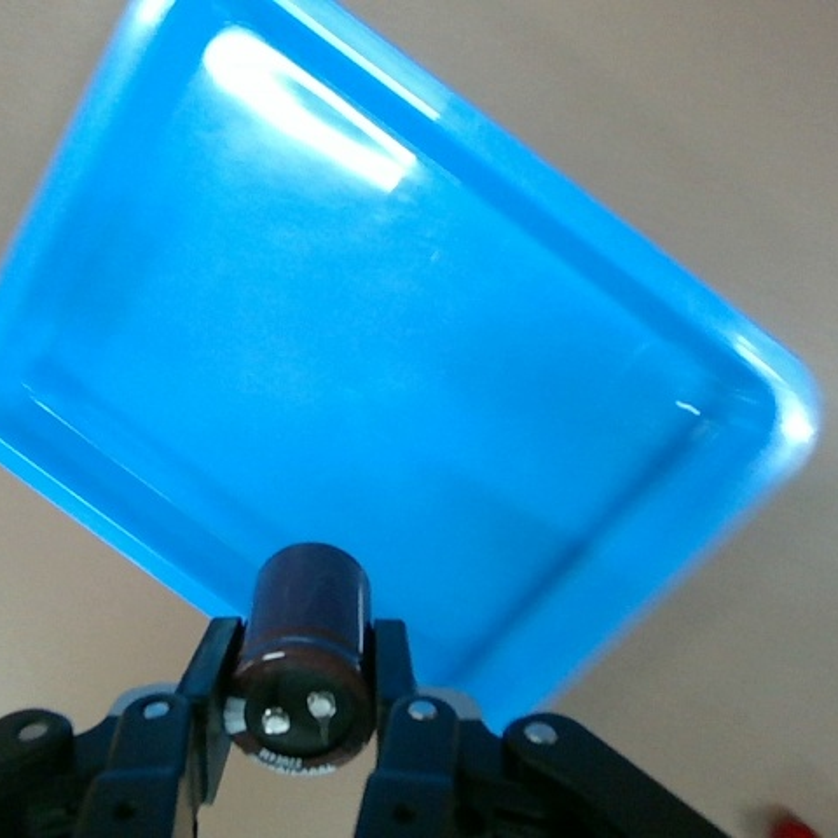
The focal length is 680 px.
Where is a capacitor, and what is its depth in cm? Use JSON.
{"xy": [304, 655], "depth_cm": 12.7}
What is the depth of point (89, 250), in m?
0.324
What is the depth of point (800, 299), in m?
0.291
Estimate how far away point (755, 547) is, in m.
0.327
